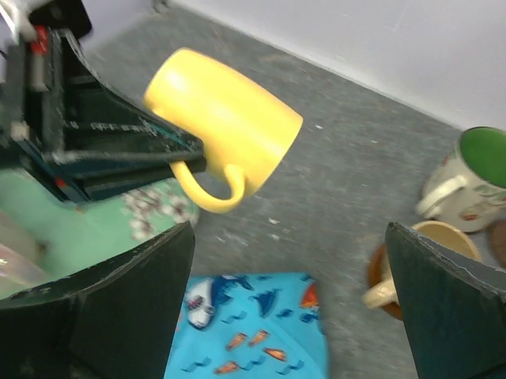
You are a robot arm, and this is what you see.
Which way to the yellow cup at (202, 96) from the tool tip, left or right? Left.
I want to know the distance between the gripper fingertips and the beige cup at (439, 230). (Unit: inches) Approx. 11.5 in.
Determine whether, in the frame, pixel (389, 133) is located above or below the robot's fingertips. Above.
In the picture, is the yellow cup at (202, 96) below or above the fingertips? Above.
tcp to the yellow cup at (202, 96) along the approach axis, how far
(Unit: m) Approx. 0.106 m.
